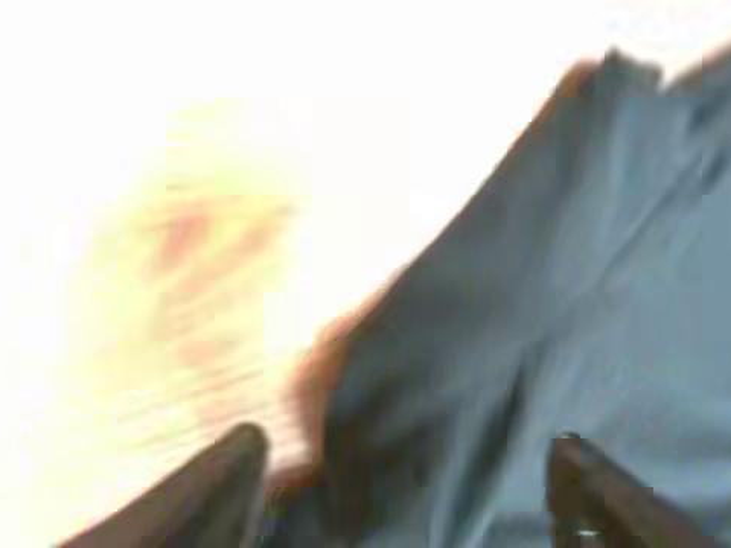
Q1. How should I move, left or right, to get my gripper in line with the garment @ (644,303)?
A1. Confirmed: right.

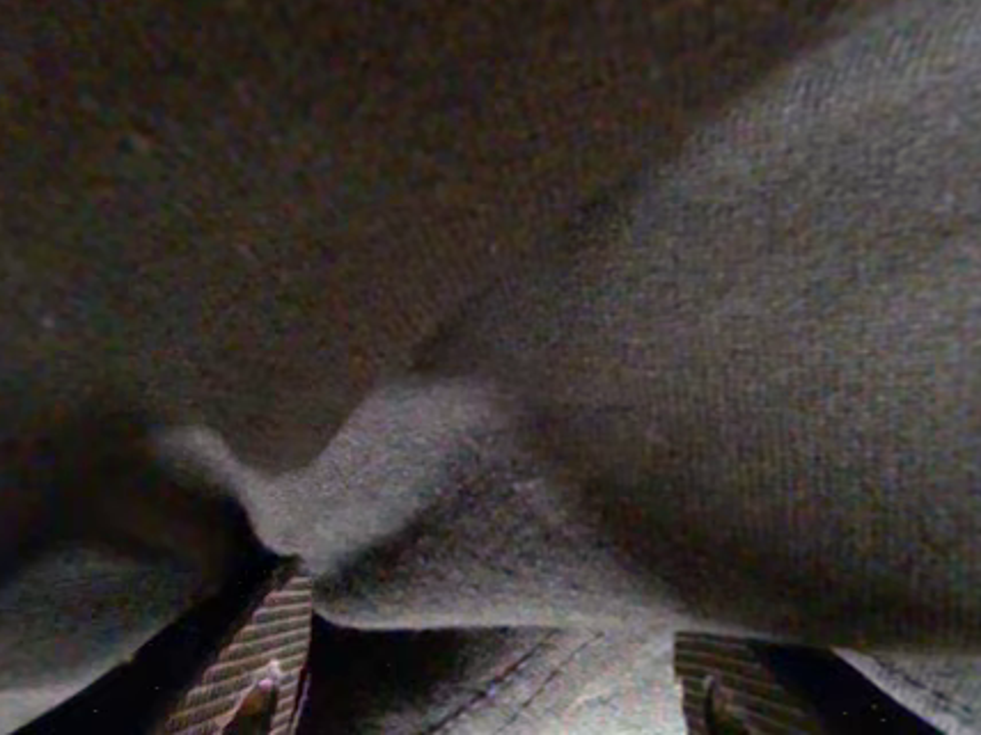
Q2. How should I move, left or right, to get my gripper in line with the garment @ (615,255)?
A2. Confirmed: right.

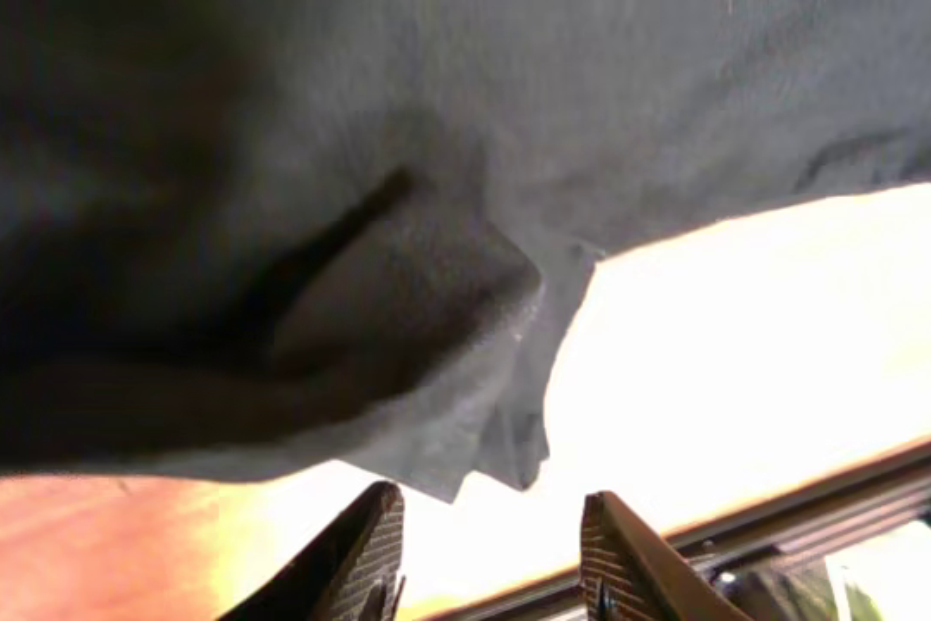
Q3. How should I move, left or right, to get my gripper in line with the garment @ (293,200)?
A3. Confirmed: left.

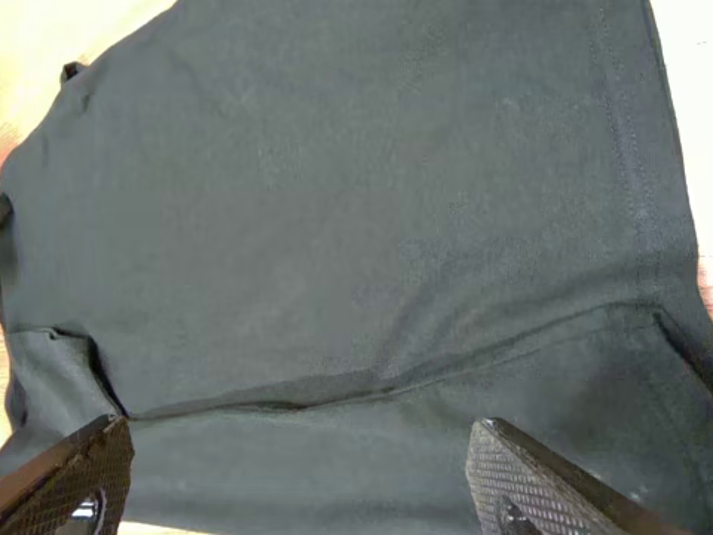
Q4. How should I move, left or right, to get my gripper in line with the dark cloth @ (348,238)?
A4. Confirmed: right.

